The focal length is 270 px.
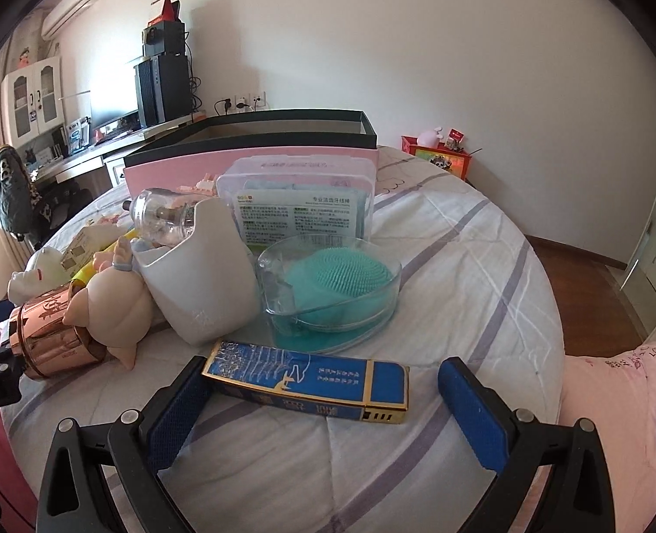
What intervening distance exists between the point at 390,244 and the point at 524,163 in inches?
66.80

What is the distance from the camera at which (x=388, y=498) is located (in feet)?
0.205

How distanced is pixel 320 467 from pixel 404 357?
5.9 centimetres

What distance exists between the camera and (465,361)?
0.106 meters

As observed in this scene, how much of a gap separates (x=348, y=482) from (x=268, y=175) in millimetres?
145

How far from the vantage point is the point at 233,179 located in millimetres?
139

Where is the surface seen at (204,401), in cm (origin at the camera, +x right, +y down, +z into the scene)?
(-4.8, 5.2, 8.7)

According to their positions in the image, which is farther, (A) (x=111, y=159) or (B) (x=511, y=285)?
(A) (x=111, y=159)

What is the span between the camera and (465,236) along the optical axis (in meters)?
0.190

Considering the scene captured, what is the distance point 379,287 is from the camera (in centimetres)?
11.5

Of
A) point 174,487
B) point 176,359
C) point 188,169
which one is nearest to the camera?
point 174,487

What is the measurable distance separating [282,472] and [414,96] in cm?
150.8

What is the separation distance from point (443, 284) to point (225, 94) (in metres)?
1.548

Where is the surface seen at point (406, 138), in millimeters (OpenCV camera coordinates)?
(405, -668, 1243)

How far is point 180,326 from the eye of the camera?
10.0 centimetres

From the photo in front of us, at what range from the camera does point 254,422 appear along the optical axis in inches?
3.34

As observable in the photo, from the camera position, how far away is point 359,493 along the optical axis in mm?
64

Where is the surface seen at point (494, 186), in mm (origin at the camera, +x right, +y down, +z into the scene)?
(1020, -509, 1367)

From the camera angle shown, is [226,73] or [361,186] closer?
[361,186]

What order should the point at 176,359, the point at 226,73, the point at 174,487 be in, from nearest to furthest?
the point at 174,487
the point at 176,359
the point at 226,73

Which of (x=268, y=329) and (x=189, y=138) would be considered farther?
(x=189, y=138)

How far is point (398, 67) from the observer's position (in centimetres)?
104.9

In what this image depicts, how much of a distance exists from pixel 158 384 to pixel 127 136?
1.374 metres
